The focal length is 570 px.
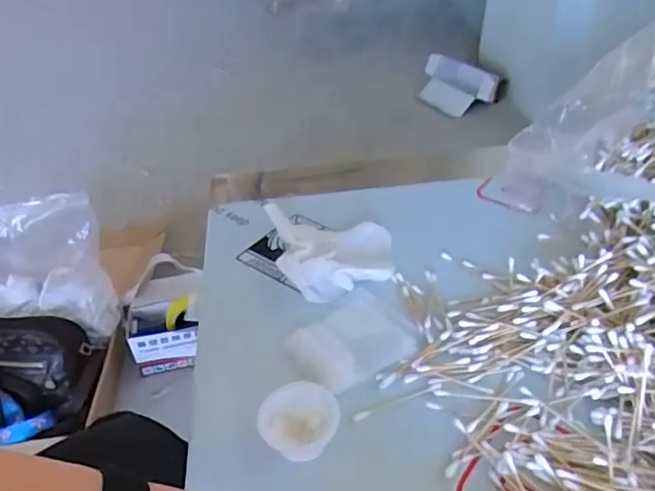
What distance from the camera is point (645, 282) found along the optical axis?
1.407 ft

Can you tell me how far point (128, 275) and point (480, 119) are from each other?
1.072 m

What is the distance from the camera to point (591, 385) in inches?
16.22

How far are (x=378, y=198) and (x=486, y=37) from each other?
1.613 m

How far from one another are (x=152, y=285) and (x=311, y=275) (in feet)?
2.188

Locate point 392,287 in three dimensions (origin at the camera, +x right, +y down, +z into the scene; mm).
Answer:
(58, 38, 512)

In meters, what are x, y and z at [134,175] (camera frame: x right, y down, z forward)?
(-0.554, -0.200, 1.651)

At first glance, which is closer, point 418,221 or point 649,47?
point 649,47

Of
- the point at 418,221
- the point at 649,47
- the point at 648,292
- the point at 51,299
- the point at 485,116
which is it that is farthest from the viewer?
the point at 485,116

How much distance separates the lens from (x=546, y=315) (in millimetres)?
456

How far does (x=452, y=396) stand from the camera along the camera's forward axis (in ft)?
1.389

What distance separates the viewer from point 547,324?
0.451 metres

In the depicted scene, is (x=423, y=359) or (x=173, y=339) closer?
(x=423, y=359)

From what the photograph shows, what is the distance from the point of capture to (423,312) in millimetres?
480

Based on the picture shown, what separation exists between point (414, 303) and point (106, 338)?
2.212 feet

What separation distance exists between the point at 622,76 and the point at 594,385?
271 mm

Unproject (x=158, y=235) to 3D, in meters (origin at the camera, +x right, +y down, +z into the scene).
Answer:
(-0.383, -0.023, 1.304)

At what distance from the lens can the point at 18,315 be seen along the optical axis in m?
0.933

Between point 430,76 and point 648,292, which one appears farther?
point 430,76

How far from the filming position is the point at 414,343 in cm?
45.9

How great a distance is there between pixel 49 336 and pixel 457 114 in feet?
4.155

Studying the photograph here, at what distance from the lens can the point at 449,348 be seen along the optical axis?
1.496 feet

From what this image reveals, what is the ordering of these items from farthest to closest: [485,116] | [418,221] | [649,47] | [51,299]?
[485,116] → [51,299] → [418,221] → [649,47]
